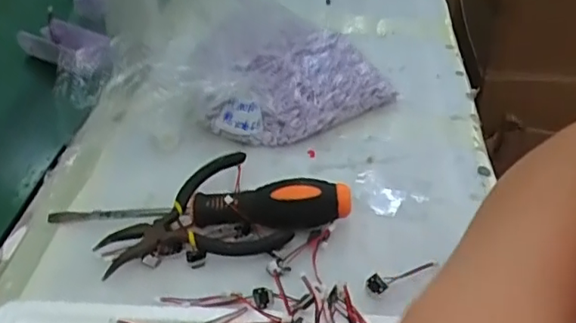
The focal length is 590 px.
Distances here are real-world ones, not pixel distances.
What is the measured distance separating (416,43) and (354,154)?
22.2 cm

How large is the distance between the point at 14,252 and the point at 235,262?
0.475 ft

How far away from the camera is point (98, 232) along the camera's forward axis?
389mm

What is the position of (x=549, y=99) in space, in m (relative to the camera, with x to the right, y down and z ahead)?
(0.483, -0.115, 1.092)

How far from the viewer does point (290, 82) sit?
463 millimetres

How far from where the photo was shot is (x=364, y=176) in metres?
0.444

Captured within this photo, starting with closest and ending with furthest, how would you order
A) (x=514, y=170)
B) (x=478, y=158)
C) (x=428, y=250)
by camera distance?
(x=514, y=170) → (x=428, y=250) → (x=478, y=158)

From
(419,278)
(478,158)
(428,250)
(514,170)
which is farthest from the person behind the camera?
(478,158)

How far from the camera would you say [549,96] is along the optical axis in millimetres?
1093

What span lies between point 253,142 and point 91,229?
0.468 ft

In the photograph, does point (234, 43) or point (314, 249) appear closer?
point (314, 249)

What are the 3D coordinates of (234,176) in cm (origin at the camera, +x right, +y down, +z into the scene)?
(-4.0, 1.1, 44.6)

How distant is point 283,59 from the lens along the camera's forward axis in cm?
48.2

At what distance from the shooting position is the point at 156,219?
15.02 inches

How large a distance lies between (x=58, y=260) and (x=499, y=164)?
0.982 m

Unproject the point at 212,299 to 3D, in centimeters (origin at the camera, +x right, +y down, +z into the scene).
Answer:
(-4.4, 8.1, 34.6)

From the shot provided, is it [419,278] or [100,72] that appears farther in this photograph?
[100,72]

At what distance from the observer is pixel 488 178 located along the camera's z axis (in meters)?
0.441

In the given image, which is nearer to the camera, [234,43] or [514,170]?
[514,170]

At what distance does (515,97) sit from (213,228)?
2.921ft

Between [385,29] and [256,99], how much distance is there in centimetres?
26.2

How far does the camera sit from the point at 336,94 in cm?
47.4

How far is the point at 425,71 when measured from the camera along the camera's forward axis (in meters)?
0.568
